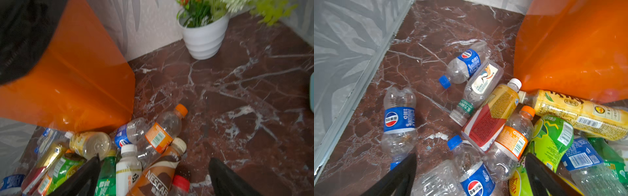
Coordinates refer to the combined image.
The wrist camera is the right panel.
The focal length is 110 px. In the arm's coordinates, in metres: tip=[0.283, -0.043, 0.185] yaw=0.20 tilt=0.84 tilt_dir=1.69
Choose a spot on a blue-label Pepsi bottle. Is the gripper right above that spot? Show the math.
Blue-label Pepsi bottle: pixel (475, 179)
Spot straight below the gripper: (463, 151)
Offset right in the picture ≈ 0.021 m
Offset up in the picture ≈ -0.043 m
Picture right, in the arm's axes = (cos(yaw), sin(yaw)) = (cos(0.20), sin(0.20)) = (0.980, 0.199)
Picture up, in the arm's axes = (-sin(yaw), cos(yaw)) = (-0.199, 0.980)
Move = offset right × picture right + offset up × picture up = 0.021 × (0.980, 0.199) + (-0.043) × (-0.199, 0.980) = (0.029, -0.038) m
New position = tip + move = (0.283, -0.043) + (0.029, -0.038) = (0.312, -0.081) m
Distance to move = √(0.029² + (-0.038)²) = 0.048 m
Lined up (within 0.02 m)? 0.048 ≥ 0.02, so no
